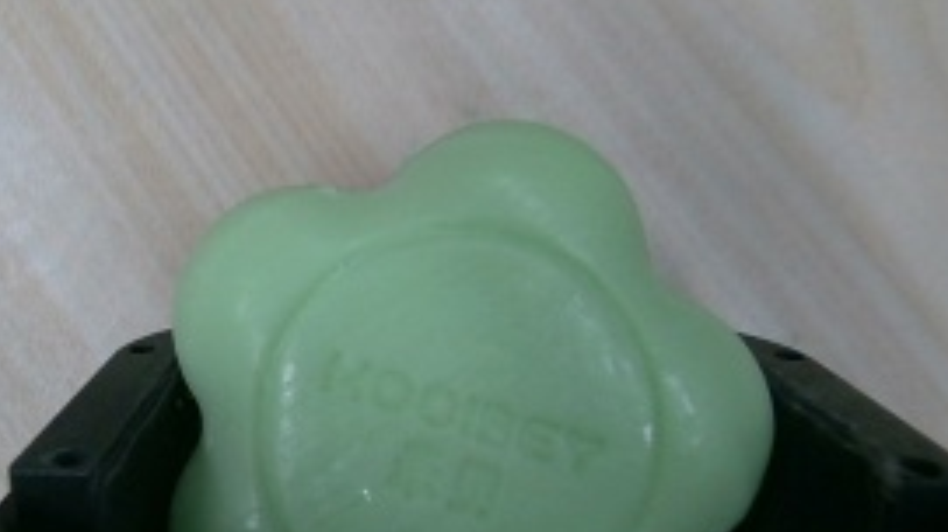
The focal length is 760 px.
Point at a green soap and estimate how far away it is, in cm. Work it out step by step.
Position in the image: (487, 421)
Endpoints: (206, 423), (772, 433)
Span in the image = sqrt((772 - 206)**2 + (433 - 423)**2) = 566 px
Physical span ~ 5.6 cm
Distance = focal length * physical span / span in the image = 760 * 5.6 / 566 = 7.5 cm
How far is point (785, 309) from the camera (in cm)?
12.8
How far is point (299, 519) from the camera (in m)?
0.071
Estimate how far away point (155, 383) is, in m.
0.079
